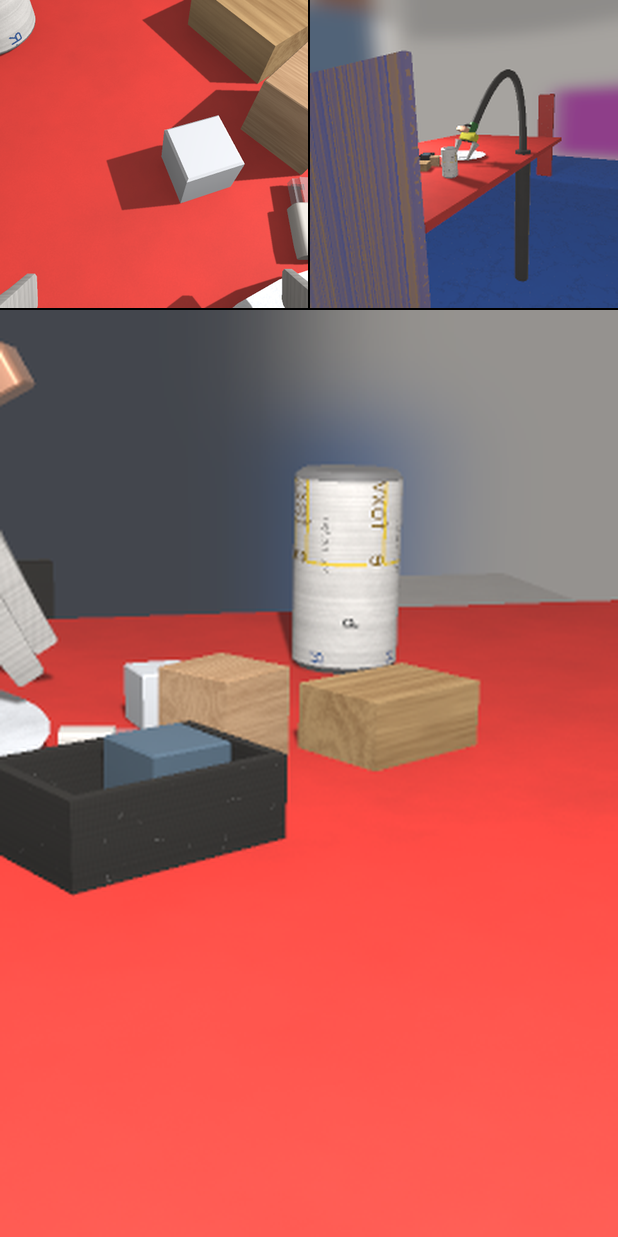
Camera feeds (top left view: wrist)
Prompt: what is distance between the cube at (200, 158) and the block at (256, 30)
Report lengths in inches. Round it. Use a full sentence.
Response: The Euclidean distance from the cube at (200, 158) to the block at (256, 30) measures 4 inches.

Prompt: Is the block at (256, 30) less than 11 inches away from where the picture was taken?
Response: yes

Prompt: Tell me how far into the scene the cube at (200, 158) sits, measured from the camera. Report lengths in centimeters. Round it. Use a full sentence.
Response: The estimated depth of the cube at (200, 158) from the camera is 15 centimeters.

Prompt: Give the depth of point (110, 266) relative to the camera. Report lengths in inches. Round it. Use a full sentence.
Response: The distance from the camera to point (110, 266) is 6 inches.

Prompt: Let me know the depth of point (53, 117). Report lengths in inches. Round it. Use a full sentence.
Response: The camera sees point (53, 117) at a depth of 8 inches.

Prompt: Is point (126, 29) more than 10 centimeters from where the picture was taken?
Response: yes

